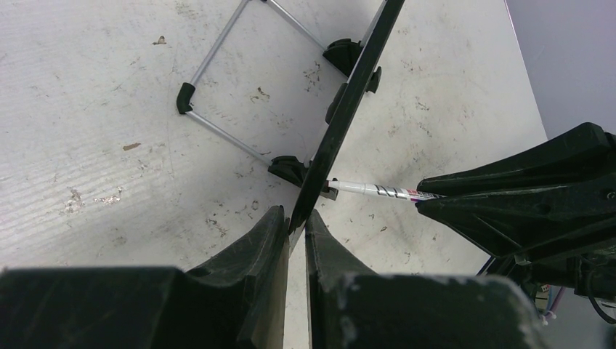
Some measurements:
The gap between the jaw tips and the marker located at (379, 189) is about 12.4 cm.
